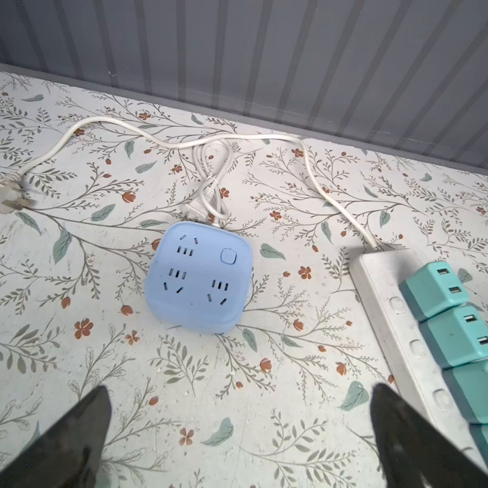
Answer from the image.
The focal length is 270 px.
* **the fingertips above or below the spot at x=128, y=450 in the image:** Above.
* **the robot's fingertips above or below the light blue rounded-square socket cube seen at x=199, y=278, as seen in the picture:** Below.
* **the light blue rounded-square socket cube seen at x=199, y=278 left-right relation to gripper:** Left.
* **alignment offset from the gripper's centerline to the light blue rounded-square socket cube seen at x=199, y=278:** 3.7 centimetres to the left and 5.9 centimetres down.
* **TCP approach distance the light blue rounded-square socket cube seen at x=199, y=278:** 16.2 centimetres.
